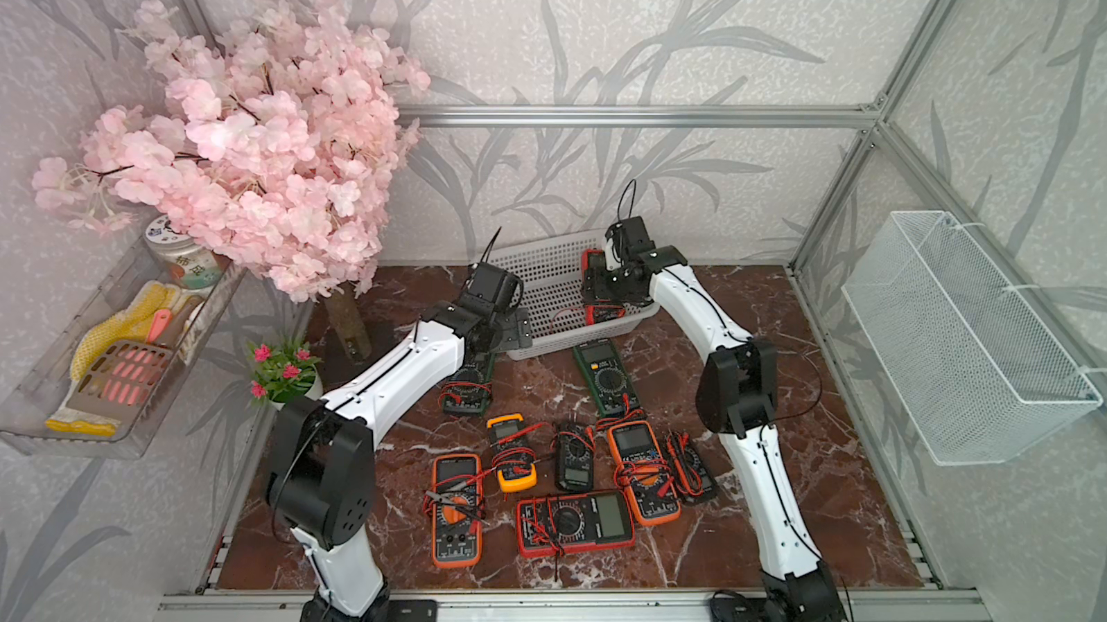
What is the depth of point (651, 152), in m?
1.051
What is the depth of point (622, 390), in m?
0.983
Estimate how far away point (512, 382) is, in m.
1.025
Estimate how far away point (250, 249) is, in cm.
66.7
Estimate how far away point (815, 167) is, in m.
1.077
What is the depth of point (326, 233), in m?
0.639
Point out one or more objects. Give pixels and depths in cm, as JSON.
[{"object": "patterned round tin", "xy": [202, 270], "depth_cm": 73.7}, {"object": "small yellow multimeter", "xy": [518, 473], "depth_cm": 85.8}, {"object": "pink cherry blossom tree", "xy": [272, 140], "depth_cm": 53.3}]
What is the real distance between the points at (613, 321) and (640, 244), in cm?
18.6
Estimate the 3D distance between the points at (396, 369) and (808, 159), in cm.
96.2
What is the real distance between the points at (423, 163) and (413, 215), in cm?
14.7
